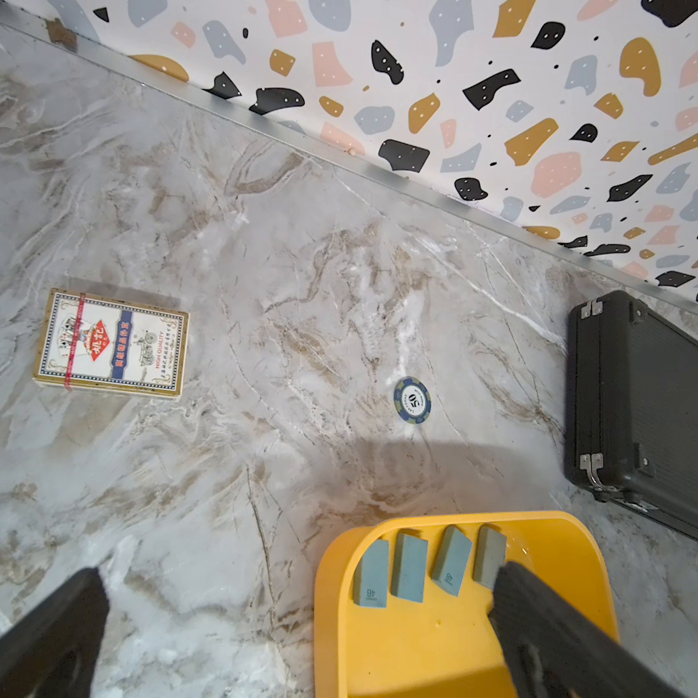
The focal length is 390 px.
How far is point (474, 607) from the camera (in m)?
0.330
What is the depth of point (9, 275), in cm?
26.3
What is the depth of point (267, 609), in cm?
27.4
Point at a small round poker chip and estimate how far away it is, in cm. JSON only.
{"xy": [409, 396], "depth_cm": 36.0}
